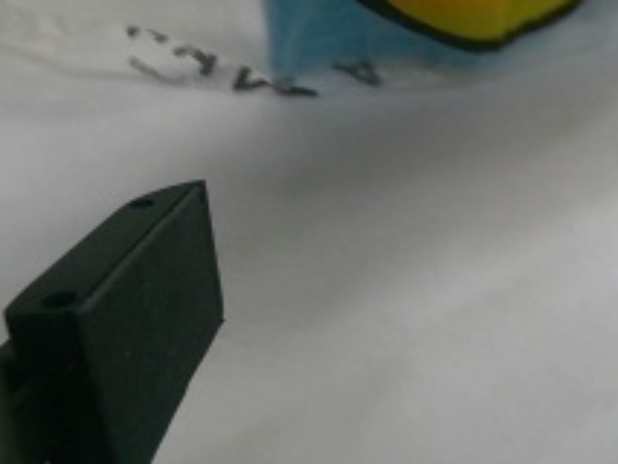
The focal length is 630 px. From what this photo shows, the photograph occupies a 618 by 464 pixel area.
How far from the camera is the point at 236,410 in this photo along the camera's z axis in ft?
0.47

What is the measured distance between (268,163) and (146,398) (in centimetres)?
10.4

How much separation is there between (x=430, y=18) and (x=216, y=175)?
0.240ft

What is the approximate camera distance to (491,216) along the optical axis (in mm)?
171

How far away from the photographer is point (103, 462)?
0.08 metres

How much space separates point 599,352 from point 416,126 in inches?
3.32

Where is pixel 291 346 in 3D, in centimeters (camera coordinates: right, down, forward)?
(-0.4, 2.7, 15.2)

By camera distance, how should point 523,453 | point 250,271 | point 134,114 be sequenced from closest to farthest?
point 523,453
point 250,271
point 134,114

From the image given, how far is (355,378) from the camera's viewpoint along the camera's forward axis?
0.483ft

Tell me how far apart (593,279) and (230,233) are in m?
0.10

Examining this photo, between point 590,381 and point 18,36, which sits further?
point 18,36

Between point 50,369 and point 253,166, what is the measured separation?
11.1 centimetres

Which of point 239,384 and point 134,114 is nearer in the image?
point 239,384

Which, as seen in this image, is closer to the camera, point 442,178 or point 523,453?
point 523,453

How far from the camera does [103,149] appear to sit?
7.27 inches

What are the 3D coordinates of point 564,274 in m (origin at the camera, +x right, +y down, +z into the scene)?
(0.068, 0.011, 0.160)

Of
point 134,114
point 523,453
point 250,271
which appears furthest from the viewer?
point 134,114

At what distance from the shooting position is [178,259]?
0.318 feet

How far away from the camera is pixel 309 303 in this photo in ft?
0.52

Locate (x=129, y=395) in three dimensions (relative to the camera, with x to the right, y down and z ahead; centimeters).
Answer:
(-2.2, 2.0, 8.2)

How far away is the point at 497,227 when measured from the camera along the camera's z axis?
169mm

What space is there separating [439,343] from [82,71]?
13.4cm

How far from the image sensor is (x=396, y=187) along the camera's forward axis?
0.18 meters
